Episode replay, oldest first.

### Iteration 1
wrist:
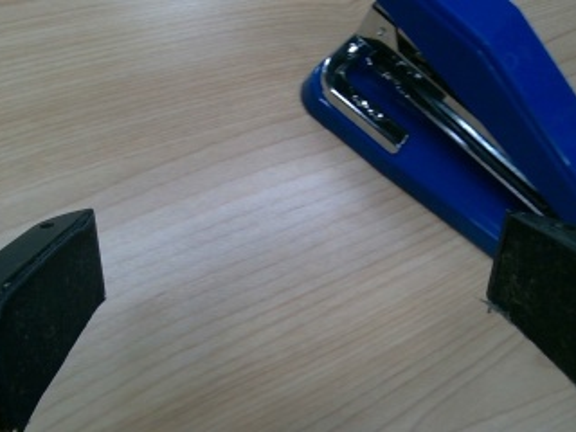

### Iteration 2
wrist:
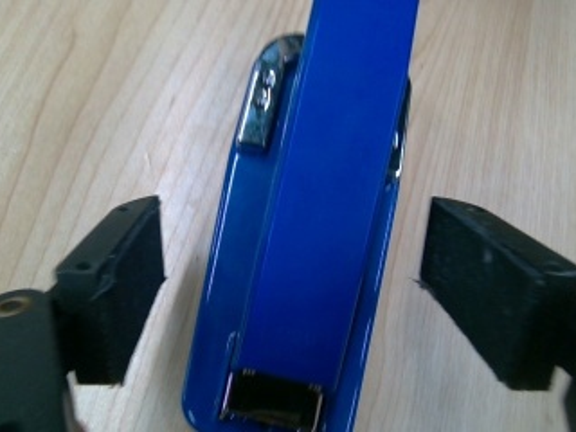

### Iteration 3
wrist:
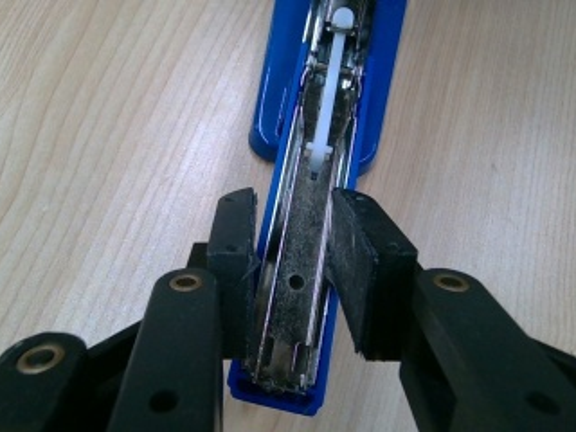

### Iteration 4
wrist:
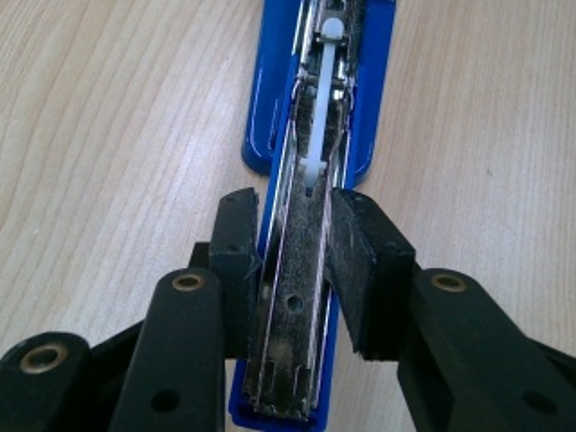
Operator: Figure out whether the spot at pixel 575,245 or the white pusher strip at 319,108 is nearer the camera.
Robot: Looks like the white pusher strip at 319,108.
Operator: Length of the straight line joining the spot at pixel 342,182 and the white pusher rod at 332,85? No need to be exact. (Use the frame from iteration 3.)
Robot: My estimate is 40 millimetres.
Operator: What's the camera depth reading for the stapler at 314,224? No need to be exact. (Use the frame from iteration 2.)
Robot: It's roughly 91 millimetres from the lens.
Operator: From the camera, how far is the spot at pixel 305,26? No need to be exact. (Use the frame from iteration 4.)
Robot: It's 138 millimetres away.
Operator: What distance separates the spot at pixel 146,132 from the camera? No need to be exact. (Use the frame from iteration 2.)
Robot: Close to 137 millimetres.
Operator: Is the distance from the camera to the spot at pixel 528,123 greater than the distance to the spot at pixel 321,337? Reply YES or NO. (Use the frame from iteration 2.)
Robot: YES
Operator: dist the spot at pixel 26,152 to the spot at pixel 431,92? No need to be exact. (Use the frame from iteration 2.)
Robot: I get 151 millimetres.
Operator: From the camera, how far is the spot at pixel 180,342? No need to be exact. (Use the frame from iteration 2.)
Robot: The depth is 118 millimetres.
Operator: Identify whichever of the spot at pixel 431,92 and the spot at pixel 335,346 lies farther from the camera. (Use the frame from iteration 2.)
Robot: The spot at pixel 431,92, it's more distant.
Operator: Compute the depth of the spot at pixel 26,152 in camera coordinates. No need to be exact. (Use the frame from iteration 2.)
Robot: I'd say 131 millimetres.
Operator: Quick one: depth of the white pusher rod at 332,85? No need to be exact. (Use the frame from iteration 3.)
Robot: The depth is 130 millimetres.
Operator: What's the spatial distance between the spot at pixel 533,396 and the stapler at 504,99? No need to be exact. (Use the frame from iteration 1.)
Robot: About 106 millimetres, straight-line.
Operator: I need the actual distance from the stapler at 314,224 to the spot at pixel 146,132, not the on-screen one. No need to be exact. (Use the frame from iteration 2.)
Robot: Best guess: 80 millimetres.
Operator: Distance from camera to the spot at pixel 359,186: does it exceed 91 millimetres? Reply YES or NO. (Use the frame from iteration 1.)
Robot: YES
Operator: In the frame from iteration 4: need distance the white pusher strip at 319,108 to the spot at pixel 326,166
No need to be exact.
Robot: 21 millimetres
